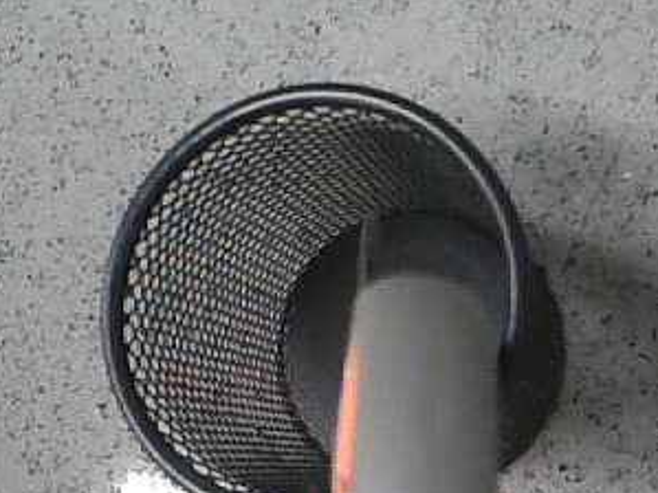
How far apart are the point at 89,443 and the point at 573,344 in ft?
0.48

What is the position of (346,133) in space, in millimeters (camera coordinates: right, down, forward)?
(4, -25, 238)

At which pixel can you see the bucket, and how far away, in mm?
[210,313], 262 mm

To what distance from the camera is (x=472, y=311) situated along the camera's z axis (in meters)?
0.09

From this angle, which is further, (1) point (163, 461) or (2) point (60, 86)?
(2) point (60, 86)

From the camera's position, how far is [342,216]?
0.946 feet

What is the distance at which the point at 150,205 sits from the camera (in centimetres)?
22.9

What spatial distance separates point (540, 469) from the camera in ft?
0.94

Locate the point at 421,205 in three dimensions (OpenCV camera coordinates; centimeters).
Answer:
(2.5, -1.1, 28.6)

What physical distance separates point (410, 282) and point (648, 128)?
0.22 metres

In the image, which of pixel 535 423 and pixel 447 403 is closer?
pixel 447 403

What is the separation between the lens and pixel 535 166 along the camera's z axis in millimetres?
305

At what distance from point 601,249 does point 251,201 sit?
102 millimetres

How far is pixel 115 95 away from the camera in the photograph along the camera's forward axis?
0.35 meters

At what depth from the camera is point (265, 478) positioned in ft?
0.81

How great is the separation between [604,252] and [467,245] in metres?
0.04

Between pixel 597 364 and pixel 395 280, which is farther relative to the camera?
pixel 597 364

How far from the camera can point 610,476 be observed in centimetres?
28.0
